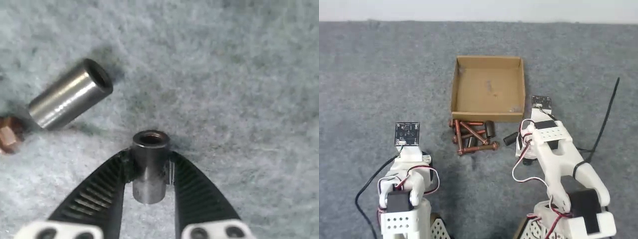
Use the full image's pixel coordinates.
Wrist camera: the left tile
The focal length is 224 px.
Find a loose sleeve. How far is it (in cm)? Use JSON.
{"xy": [70, 101], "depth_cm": 9.5}
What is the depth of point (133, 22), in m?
0.096
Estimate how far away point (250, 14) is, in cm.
9.4
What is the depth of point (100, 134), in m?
0.117
